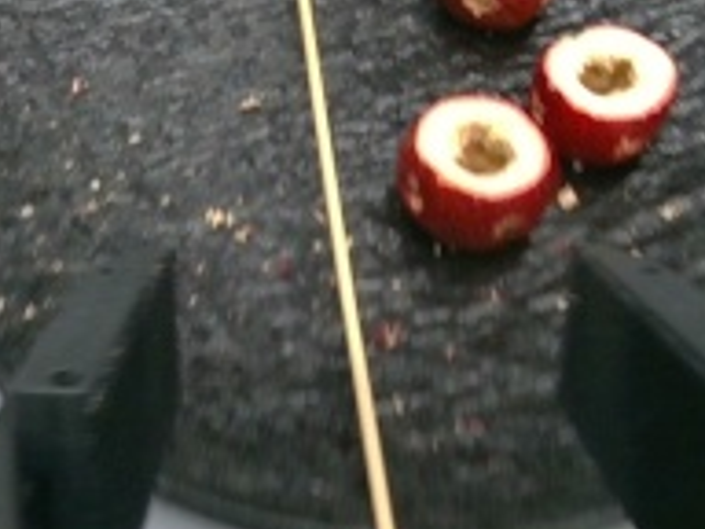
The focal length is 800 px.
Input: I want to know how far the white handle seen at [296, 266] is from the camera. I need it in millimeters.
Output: This image doesn't seem to have a white handle in it.
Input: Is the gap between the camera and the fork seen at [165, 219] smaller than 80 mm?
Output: I can't answer that: there isn't a fork in the photo.
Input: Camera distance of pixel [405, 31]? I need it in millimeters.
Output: 197 mm
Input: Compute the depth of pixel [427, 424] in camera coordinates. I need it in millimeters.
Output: 139 mm
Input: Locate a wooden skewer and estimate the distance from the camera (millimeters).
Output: [335, 240], 162 mm
